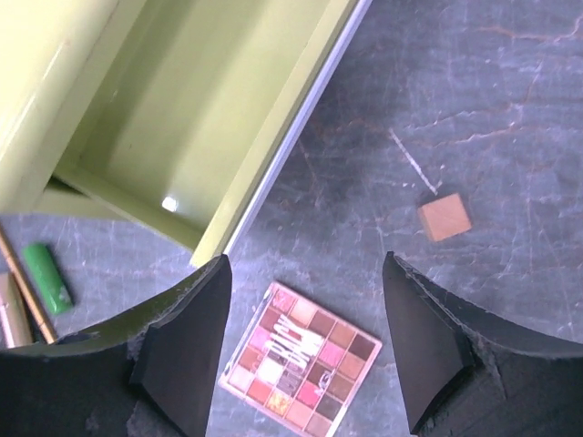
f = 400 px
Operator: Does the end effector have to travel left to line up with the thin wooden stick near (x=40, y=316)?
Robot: yes
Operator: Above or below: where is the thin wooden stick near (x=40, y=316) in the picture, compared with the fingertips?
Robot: The thin wooden stick near (x=40, y=316) appears below the fingertips in the picture.
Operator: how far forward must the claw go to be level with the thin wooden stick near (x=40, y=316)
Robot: Looks like 3.1 in.
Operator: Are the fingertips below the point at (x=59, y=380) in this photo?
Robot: No.
